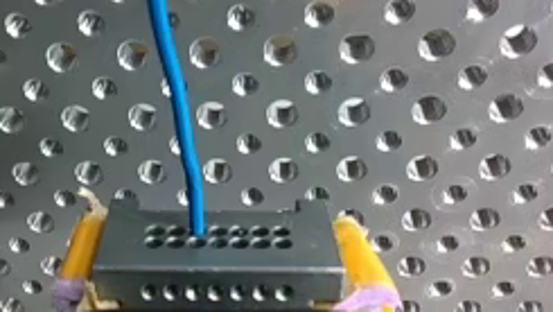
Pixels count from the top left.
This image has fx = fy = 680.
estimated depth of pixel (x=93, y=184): 208 millimeters
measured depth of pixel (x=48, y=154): 202 millimeters
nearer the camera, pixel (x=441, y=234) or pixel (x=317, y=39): pixel (x=317, y=39)
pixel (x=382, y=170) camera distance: 204 millimeters
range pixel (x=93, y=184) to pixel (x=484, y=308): 136 millimeters
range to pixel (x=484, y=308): 238 millimeters
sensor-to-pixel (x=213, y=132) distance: 196 millimeters
